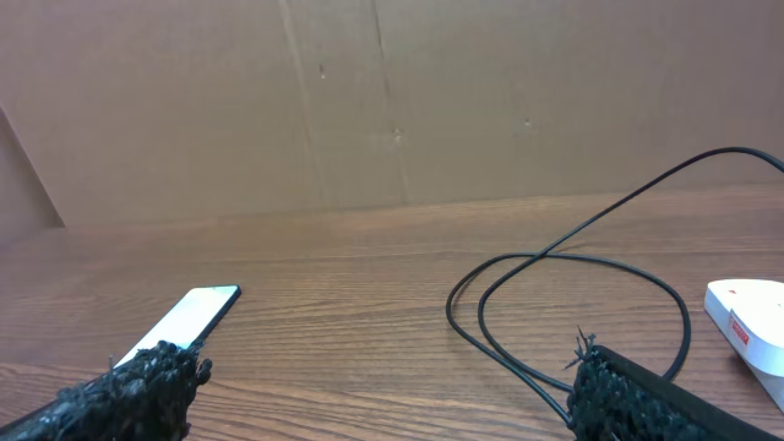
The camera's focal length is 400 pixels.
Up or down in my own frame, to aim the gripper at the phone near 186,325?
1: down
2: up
1
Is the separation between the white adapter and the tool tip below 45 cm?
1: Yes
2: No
1
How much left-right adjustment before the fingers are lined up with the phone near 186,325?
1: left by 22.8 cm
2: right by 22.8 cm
1
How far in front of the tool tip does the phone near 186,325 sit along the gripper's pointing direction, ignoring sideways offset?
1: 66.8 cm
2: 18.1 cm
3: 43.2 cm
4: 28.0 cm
4
